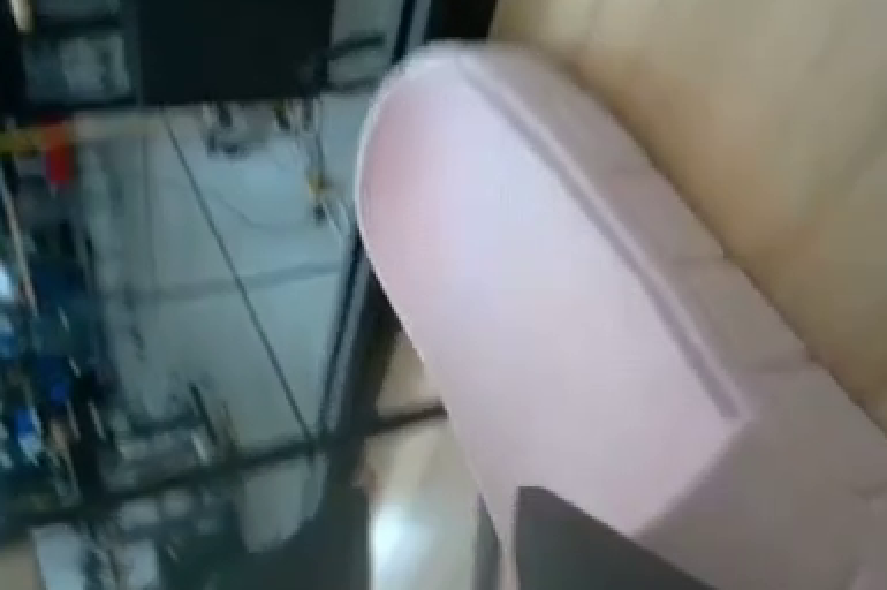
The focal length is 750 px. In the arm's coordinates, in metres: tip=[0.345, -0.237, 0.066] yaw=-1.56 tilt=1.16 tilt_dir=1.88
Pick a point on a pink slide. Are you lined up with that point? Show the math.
Pink slide: pixel (798, 508)
Going straight down, the gripper lands at: (807, 389)
Offset right in the picture ≈ 0.020 m
Offset up in the picture ≈ -0.001 m
Picture right, in the arm's axes = (cos(yaw), sin(yaw)) = (cos(-1.56), sin(-1.56)) = (0.011, -1.000)
Picture up, in the arm's axes = (-sin(yaw), cos(yaw)) = (1.000, 0.011)
Move = offset right * picture right + offset up * picture up = 0.020 * (0.011, -1.000) + (-0.001) * (1.000, 0.011) = (-0.001, -0.020) m
New position = tip + move = (0.345, -0.237) + (-0.001, -0.020) = (0.344, -0.257) m
Distance to move = sqrt((-0.001)^2 + (-0.020)^2) = 0.02002 m
Lined up (within 0.02 m)? 0.02002 >= 0.02, so no
